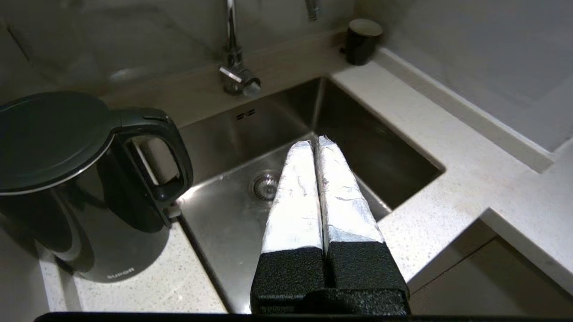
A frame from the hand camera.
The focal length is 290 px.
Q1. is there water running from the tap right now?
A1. No, the tap isn't running.

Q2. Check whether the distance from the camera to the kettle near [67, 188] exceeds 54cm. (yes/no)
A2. No.

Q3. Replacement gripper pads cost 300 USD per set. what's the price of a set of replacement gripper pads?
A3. A set of replacement gripper pads costs 300 USD.

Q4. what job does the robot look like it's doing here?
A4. possibly handling a kettle by the sink

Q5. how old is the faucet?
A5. can't tell from the photo

